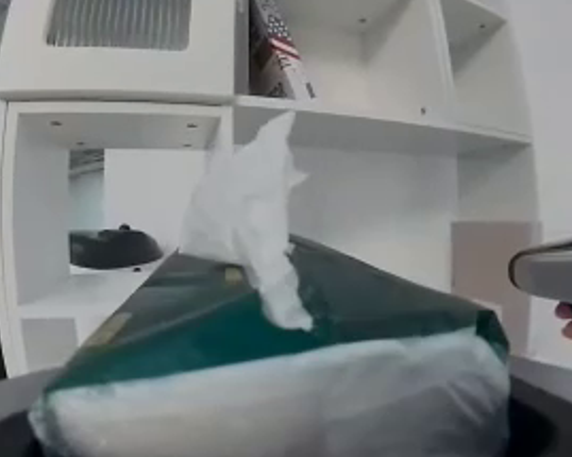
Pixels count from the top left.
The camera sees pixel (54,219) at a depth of 448mm.
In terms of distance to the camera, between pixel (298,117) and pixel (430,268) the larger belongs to pixel (430,268).
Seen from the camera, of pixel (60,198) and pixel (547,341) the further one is pixel (547,341).
